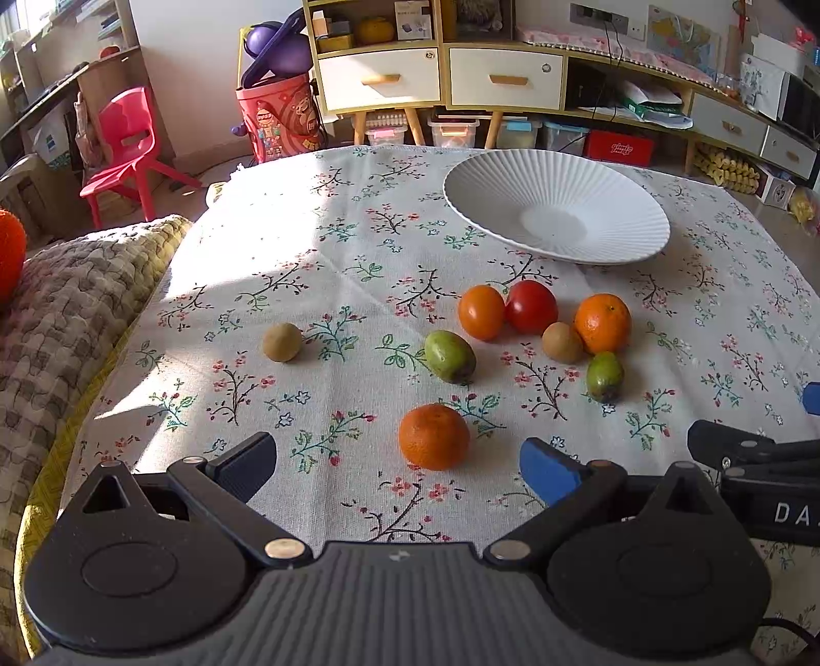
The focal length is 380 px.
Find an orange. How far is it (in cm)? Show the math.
Position in the image: (434, 435)
Edges: (400, 448), (467, 426)
Size in pixels = √((467 - 400)² + (448 - 426)²) = 71 px
Real size ≈ 3.6 cm
Distance from the camera = focal length · real size / size in pixels = 380 · 3.6 / 71 = 19.3 cm
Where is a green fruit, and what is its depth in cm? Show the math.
Position in the image: (448, 354)
Edges: (425, 339), (472, 373)
Size in pixels = √((472 - 425)² + (373 - 339)²) = 58 px
Real size ≈ 3.5 cm
Distance from the camera = focal length · real size / size in pixels = 380 · 3.5 / 58 = 22.9 cm
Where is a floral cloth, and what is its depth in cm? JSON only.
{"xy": [360, 255], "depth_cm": 32.2}
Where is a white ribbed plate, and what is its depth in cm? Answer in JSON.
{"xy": [545, 202], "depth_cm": 35.2}
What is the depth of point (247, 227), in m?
0.37
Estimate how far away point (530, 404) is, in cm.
22.3
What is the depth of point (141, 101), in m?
0.89
